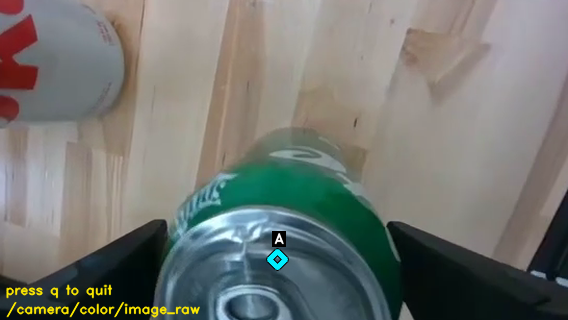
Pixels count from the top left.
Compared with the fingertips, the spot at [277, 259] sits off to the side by 0.3 cm left.
